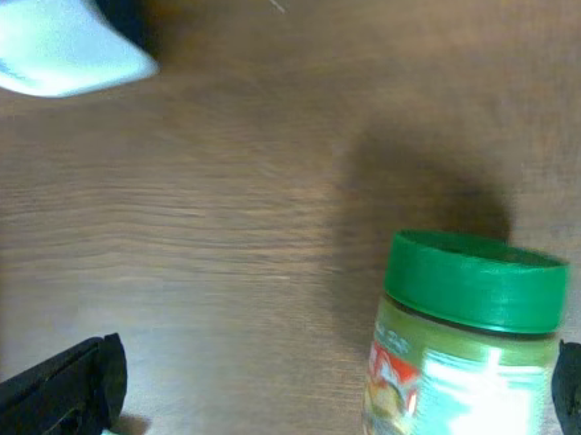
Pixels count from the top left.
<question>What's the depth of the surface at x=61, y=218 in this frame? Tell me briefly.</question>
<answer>I'd say 28.1 cm.</answer>
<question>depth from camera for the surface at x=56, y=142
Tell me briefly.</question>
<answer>Looks like 27.9 cm.</answer>
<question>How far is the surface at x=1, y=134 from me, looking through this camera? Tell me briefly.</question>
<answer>About 29.3 cm.</answer>
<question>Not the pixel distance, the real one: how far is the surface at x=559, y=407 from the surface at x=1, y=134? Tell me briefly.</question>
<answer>I'd say 33.3 cm.</answer>
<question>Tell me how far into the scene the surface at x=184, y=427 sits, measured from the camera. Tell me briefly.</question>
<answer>Its depth is about 26.0 cm.</answer>
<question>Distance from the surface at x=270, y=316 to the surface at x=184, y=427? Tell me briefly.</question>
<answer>It comes to 9.0 cm.</answer>
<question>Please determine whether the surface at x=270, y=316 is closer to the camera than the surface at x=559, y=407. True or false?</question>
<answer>False.</answer>
